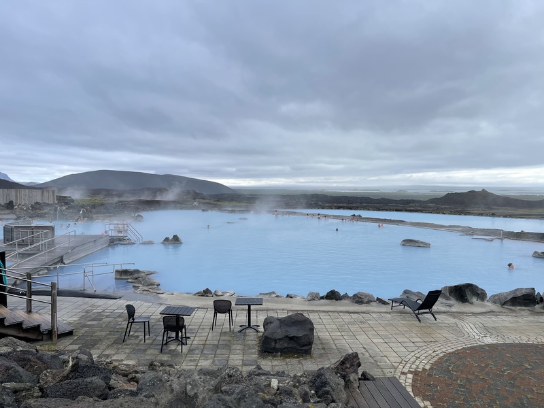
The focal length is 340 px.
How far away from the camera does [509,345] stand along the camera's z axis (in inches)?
191

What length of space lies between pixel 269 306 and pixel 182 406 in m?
4.46

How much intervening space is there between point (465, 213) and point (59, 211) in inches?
1694

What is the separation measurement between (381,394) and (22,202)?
4218cm

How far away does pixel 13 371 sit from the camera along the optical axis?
2.92 m

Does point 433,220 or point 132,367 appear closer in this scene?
point 132,367

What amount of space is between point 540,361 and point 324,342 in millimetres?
2700

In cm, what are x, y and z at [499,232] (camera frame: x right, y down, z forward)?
(1544, 196, 2338)

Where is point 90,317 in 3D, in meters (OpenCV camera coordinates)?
(-3.13, 1.97, 5.94)

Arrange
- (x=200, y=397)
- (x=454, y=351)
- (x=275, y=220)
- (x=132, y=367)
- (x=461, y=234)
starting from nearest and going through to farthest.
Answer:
(x=200, y=397), (x=132, y=367), (x=454, y=351), (x=461, y=234), (x=275, y=220)

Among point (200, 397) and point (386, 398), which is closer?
point (200, 397)

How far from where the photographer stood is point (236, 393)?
269 centimetres

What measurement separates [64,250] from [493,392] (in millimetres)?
13250

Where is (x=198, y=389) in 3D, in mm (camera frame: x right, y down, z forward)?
(-569, 1429, 2656)

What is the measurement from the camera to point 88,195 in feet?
237

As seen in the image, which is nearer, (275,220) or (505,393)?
(505,393)

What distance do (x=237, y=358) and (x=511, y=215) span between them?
4437cm

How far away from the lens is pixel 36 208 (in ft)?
109

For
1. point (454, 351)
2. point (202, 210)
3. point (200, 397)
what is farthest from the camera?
point (202, 210)

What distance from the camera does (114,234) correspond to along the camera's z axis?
20734 mm

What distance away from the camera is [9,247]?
12.2m

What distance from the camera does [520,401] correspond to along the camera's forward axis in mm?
3373

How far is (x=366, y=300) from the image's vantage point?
7480 millimetres
